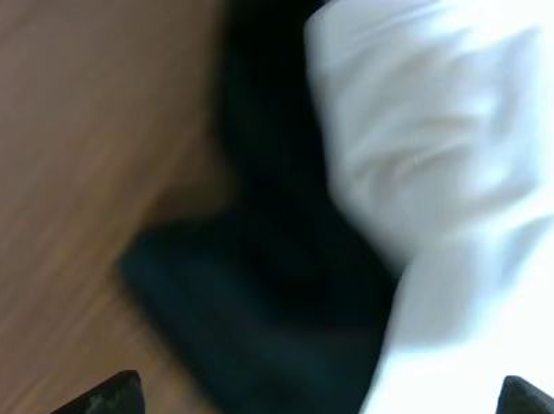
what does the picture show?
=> a blurry close-up of dark and white cloth lying on a brown wood-look surface, with two dark gripper tips at the bottom edge.
Would you say the dark cloth at (257, 331) is less than 3 cm from the gripper's fingertips? Answer yes or no.
=> no
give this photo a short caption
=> dark and white fabric on brown wood
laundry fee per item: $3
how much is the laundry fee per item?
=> $3
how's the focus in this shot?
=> it's very blurry, with hardly any sharp detail apart from the dark tips at the bottom edge.
